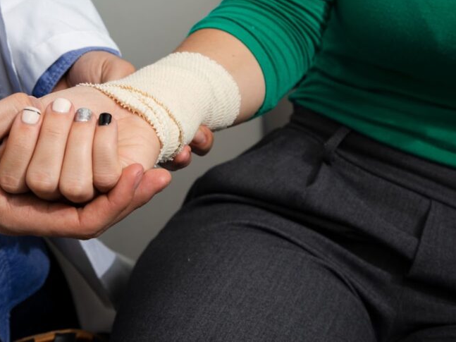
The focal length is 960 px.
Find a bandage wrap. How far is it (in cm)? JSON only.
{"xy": [179, 99], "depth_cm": 70.2}
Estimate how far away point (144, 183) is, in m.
0.61
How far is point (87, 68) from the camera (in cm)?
79.6
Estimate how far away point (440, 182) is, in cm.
71.6
